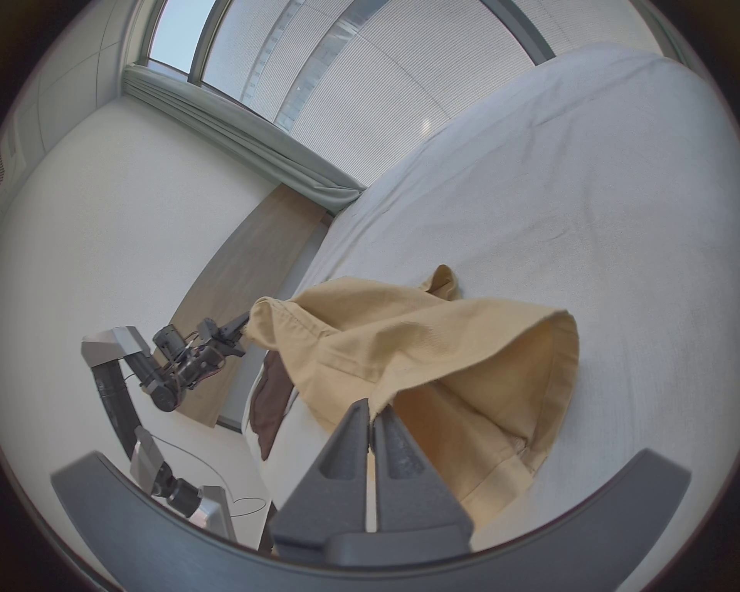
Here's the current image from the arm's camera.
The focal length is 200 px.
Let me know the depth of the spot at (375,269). 44.0 centimetres
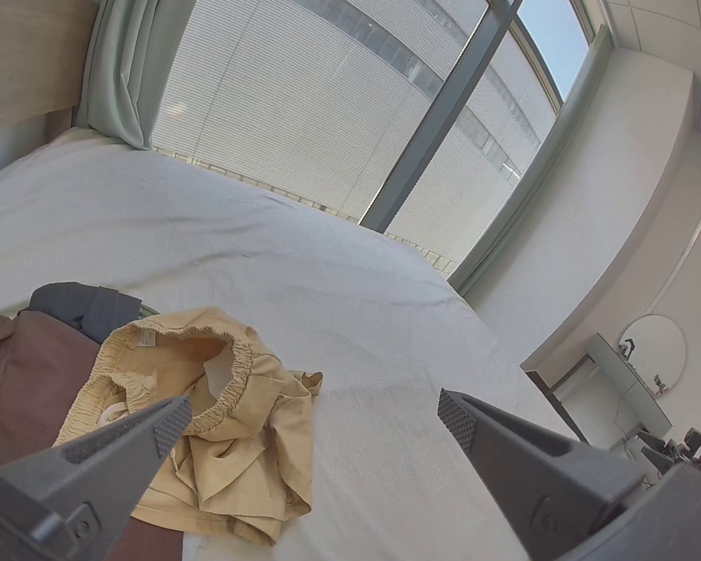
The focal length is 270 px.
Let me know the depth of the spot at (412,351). 70.0 centimetres
